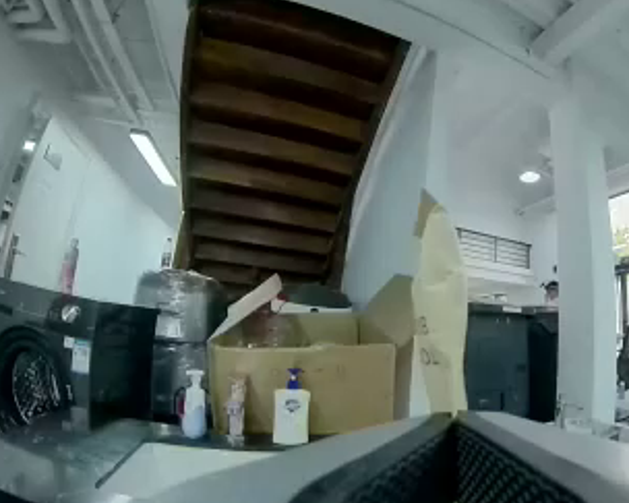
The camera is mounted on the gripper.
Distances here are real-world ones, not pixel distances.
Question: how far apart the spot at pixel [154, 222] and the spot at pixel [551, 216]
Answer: 5.46 meters

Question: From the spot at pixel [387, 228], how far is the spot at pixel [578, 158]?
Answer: 1.18 meters

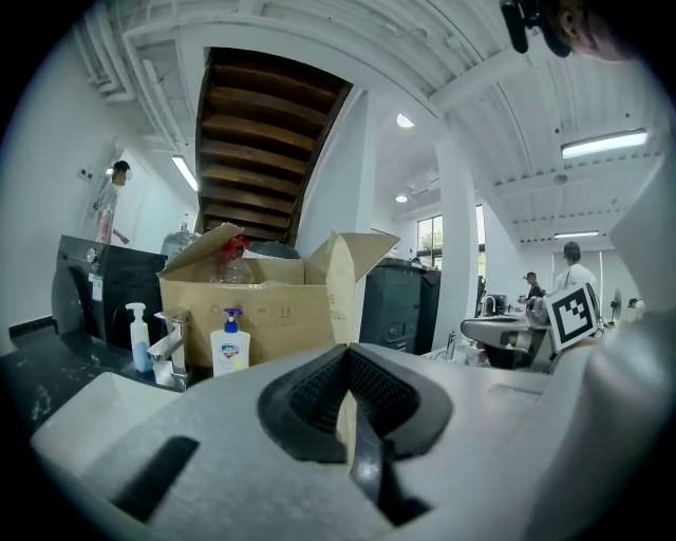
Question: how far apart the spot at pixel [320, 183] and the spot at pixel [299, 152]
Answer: 0.40 meters

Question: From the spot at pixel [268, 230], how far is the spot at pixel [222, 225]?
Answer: 2.03 meters

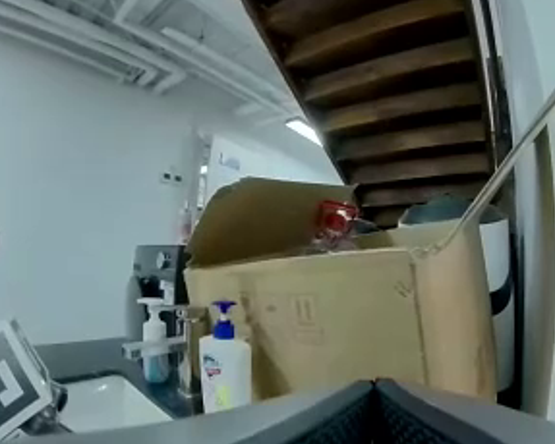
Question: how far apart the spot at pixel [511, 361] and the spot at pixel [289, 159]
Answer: 3.22 meters

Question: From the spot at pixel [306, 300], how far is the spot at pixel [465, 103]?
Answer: 1.72 meters

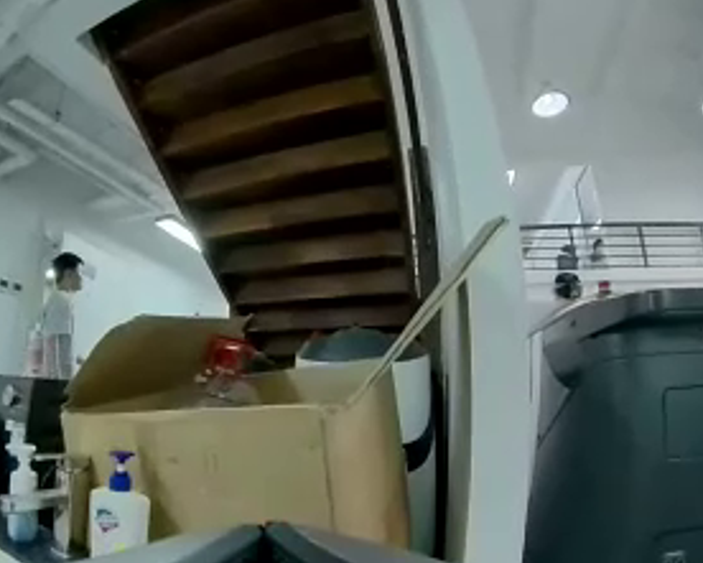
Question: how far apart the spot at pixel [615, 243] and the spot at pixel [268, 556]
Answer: 6.15 meters

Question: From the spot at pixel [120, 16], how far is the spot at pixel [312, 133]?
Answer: 1.09 meters

